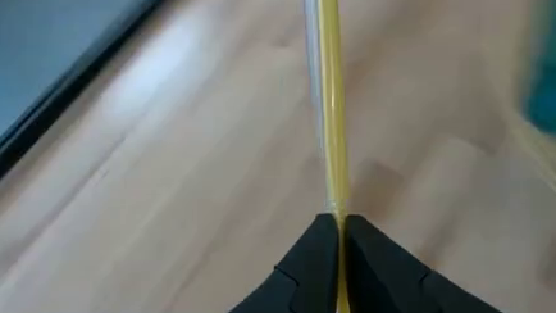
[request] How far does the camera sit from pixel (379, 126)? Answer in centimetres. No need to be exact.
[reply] 36 cm
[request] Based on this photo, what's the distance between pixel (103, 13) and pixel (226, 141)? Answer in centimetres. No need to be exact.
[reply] 29 cm
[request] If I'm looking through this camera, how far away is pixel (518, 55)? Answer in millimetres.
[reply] 350 mm
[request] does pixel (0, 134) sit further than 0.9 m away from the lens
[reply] nope
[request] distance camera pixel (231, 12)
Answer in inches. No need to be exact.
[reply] 19 in
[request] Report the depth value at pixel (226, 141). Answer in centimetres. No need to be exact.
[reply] 40 cm
